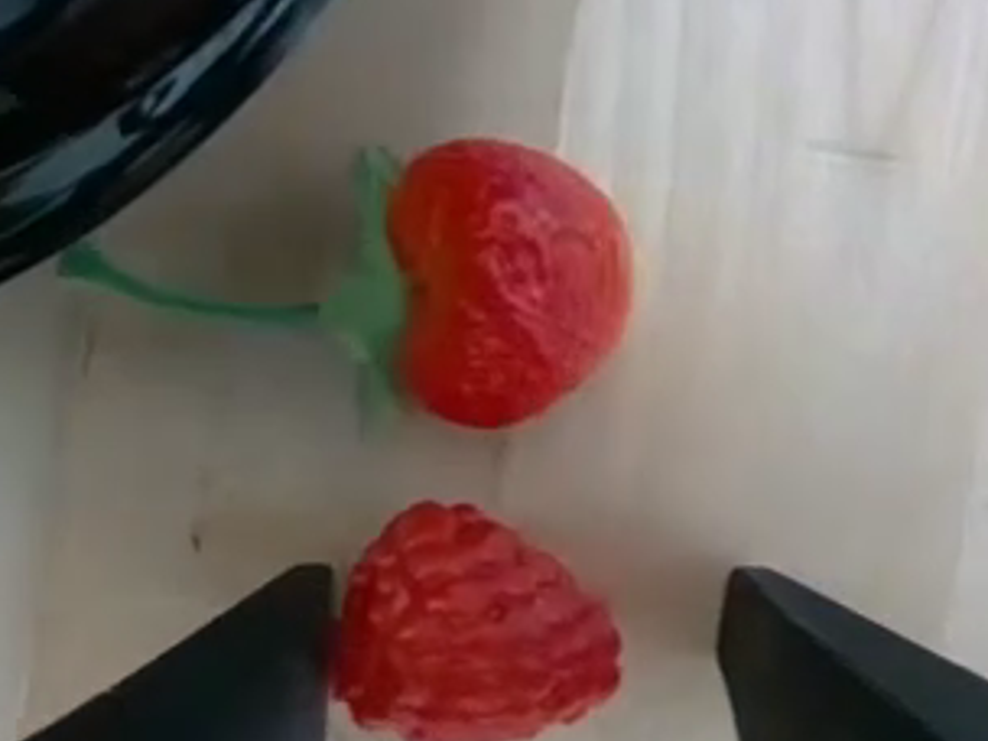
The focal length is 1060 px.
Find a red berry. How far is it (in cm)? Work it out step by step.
Pixel: (508, 235)
Edges: (508, 144), (508, 424)
Size in the image = 424 - 144 = 280 px
Real size: about 2.6 cm
Distance from the camera = focal length * real size / size in the image = 1060 * 2.6 / 280 = 9.8 cm
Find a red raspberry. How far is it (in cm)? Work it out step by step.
Pixel: (479, 641)
Edges: (351, 572), (577, 718)
Size in the image = sqrt((577 - 351)^2 + (718 - 572)^2) = 269 px
Real size: about 2.4 cm
Distance from the camera = focal length * real size / size in the image = 1060 * 2.4 / 269 = 9.5 cm
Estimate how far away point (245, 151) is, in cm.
10.8
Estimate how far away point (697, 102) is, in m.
0.105
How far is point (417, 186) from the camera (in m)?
0.098
